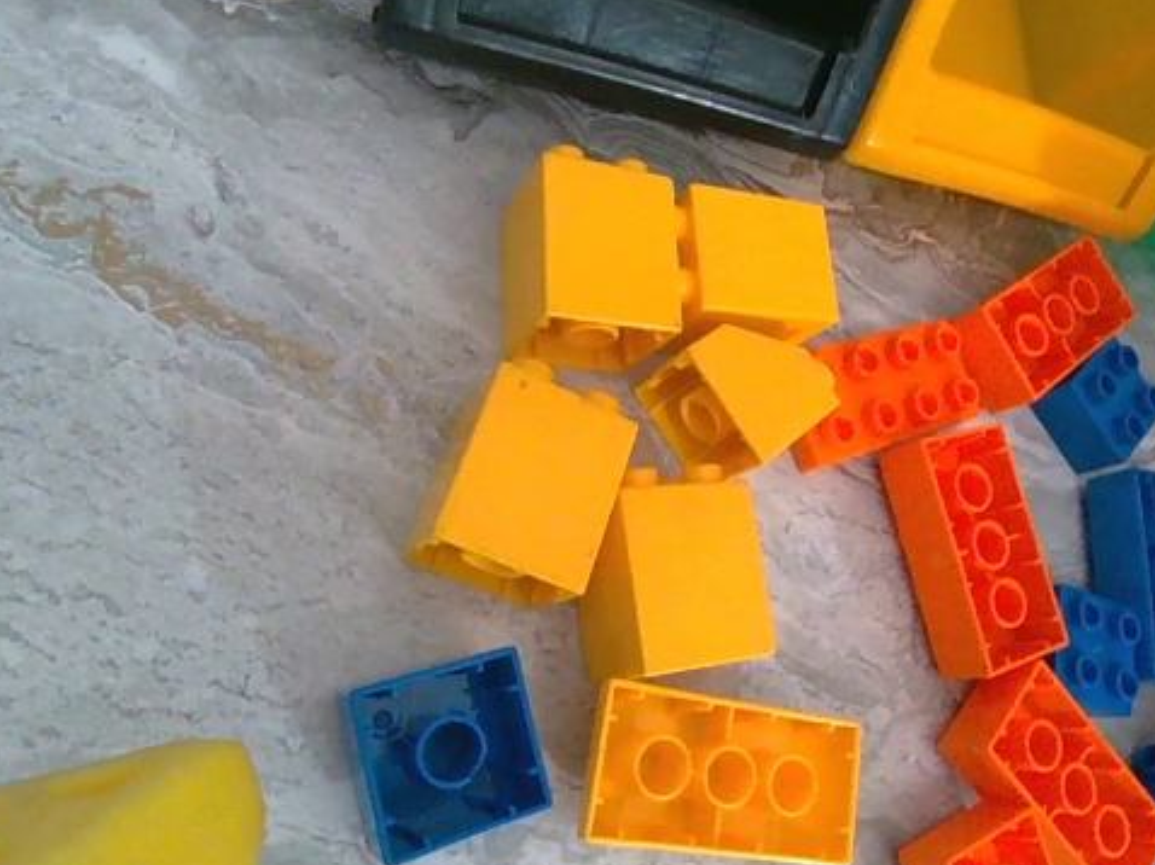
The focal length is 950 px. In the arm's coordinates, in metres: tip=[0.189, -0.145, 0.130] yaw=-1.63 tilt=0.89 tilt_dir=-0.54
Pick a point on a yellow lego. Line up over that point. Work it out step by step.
Yellow lego: at (692, 774)
Spot straight below the gripper: (464, 771)
Offset right in the picture ≈ 0.049 m
Offset up in the picture ≈ -0.001 m
Picture right, in the arm's axes = (cos(yaw), sin(yaw)) = (cos(-1.63), sin(-1.63)) = (-0.059, -0.998)
Picture up, in the arm's axes = (-sin(yaw), cos(yaw)) = (0.998, -0.059)
Move = offset right × picture right + offset up × picture up = 0.049 × (-0.059, -0.998) + (-0.001) × (0.998, -0.059) = (-0.004, -0.049) m
Goal = tip + move = (0.189, -0.145) + (-0.004, -0.049) = (0.185, -0.194) m
Distance to move = √((-0.004)² + (-0.049)²) = 0.049 m
Lined up to begin with (within 0.02 m)? 0.049 ≥ 0.02, so no
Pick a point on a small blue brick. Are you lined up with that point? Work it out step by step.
Small blue brick: at (1148, 544)
Spot straight below the gripper: (464, 771)
Offset right in the picture ≈ 0.209 m
Offset up in the picture ≈ 0.063 m
Picture right, in the arm's axes = (cos(yaw), sin(yaw)) = (cos(-1.63), sin(-1.63)) = (-0.059, -0.998)
Picture up, in the arm's axes = (-sin(yaw), cos(yaw)) = (0.998, -0.059)
Move = offset right × picture right + offset up × picture up = 0.209 × (-0.059, -0.998) + 0.063 × (0.998, -0.059) = (0.051, -0.212) m
Goal = tip + move = (0.189, -0.145) + (0.051, -0.212) = (0.240, -0.357) m
Distance to move = √(0.051² + (-0.212)²) = 0.218 m
Lined up (within 0.02 m)? 0.218 ≥ 0.02, so no
